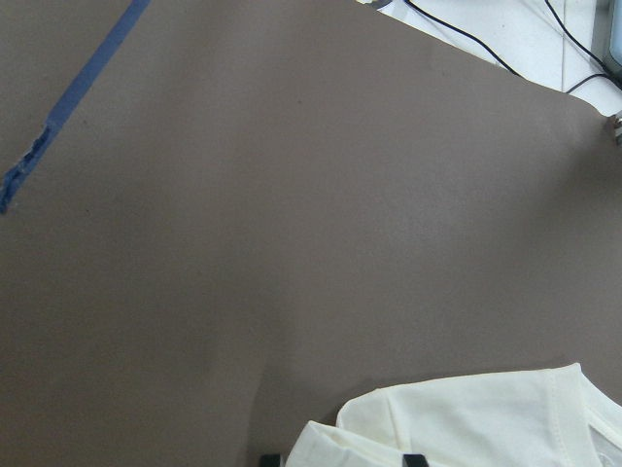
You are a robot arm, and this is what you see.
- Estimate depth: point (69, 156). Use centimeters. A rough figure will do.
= 24
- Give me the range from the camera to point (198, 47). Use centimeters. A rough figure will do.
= 29
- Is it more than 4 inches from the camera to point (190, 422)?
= Yes
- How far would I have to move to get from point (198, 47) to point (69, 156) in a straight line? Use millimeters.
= 111
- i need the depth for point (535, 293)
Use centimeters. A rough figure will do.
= 29
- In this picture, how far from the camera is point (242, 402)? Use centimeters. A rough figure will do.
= 22
